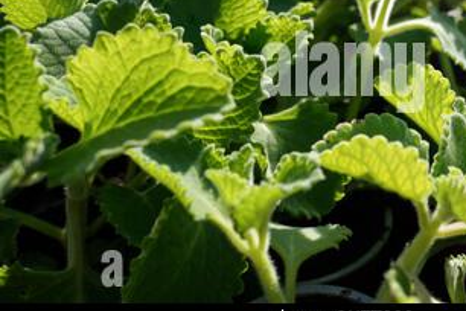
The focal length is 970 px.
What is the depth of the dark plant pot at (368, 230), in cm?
38.7
